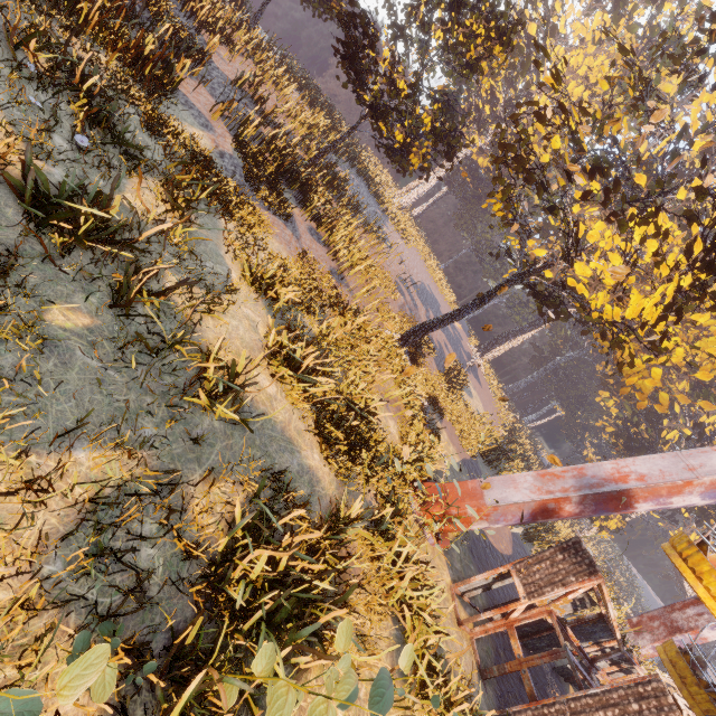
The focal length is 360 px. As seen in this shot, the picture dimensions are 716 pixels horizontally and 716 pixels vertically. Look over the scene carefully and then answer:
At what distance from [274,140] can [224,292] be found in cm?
1333

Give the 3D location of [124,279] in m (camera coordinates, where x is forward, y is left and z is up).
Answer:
(5.48, 3.57, 1.21)

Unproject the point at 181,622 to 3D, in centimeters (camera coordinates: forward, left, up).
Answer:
(408, 201, -302)

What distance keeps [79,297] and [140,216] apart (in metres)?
2.88

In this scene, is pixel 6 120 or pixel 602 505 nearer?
pixel 6 120

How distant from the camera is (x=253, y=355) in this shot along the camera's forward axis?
793 cm

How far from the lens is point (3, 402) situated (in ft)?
12.9

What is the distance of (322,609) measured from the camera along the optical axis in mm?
5992

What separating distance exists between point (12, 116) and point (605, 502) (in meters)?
16.5

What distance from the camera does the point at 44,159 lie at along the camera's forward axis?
243 inches

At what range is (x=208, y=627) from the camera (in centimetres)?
432

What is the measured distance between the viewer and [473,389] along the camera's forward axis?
31969 mm

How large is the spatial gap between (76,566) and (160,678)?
1.40 meters

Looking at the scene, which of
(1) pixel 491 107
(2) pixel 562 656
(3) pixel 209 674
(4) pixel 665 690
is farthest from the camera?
(1) pixel 491 107

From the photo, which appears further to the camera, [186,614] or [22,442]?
[186,614]

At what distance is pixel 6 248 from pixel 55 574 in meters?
4.25

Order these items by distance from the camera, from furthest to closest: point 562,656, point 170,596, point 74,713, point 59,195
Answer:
point 562,656
point 59,195
point 170,596
point 74,713

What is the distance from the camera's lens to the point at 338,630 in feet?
11.0

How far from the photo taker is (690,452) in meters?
10.9

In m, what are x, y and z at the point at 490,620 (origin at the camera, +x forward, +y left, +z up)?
(12.02, -4.45, -8.81)

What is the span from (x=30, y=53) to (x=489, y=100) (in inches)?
1986

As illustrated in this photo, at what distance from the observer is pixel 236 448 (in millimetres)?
6266
